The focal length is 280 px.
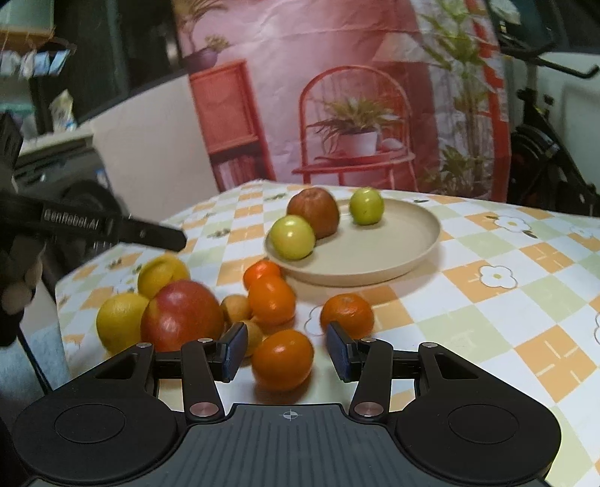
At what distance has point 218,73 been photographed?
2.511 ft

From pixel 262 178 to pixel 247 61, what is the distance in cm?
42.4

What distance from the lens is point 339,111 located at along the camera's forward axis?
0.84 meters

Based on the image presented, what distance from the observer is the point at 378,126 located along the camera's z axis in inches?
34.09

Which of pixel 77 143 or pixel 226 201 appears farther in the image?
pixel 77 143

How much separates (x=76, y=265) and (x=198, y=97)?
790 mm

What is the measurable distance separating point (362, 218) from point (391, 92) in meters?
0.77

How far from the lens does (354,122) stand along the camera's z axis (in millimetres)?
861

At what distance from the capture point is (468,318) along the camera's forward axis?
176mm

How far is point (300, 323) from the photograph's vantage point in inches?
8.61

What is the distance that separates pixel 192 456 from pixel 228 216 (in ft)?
1.63

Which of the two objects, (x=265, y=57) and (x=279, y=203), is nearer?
(x=279, y=203)

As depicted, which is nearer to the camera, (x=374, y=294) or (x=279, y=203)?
(x=374, y=294)

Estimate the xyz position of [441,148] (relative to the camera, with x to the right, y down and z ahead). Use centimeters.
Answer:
(59.0, -43.4, 89.4)

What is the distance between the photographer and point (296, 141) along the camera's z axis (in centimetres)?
89.5

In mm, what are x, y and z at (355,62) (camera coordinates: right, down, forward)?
(232, -677, 752)

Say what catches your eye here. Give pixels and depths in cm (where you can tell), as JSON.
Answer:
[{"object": "worktop", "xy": [525, 284], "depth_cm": 18.3}, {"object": "big red apple", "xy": [182, 315], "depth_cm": 17.0}, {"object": "plate", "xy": [394, 262]}]

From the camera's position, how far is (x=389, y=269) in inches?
8.39
